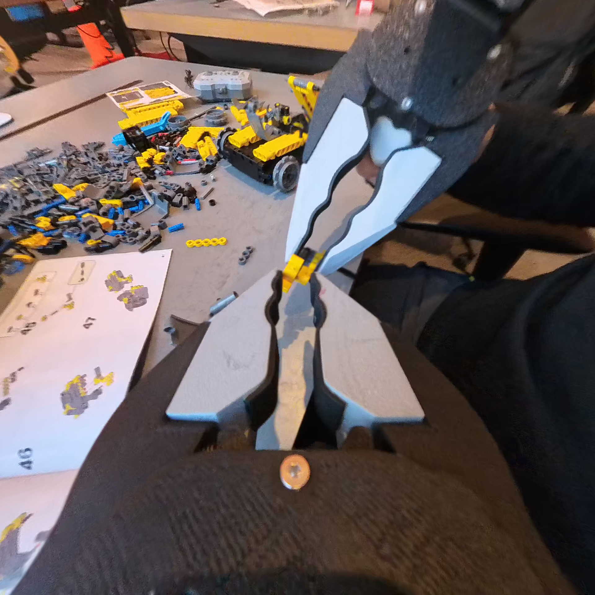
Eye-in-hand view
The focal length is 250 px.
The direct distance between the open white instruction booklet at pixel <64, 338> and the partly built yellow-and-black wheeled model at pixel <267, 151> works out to 264 mm.
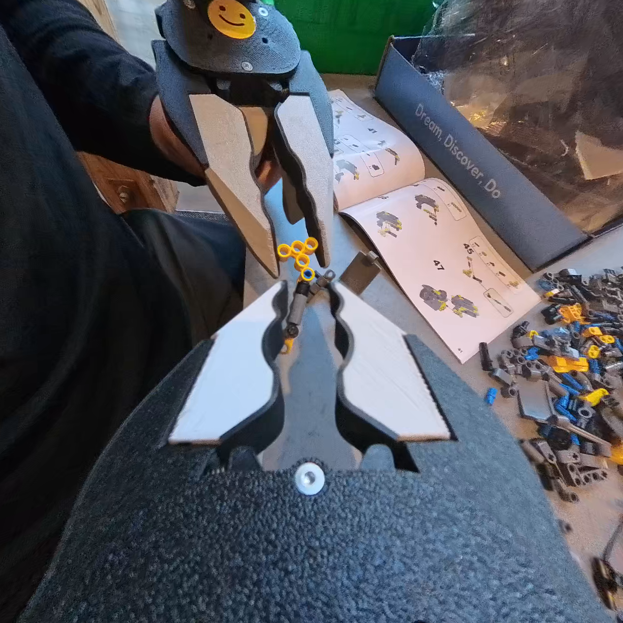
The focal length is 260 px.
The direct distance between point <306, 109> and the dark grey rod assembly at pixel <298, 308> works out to 119 mm.
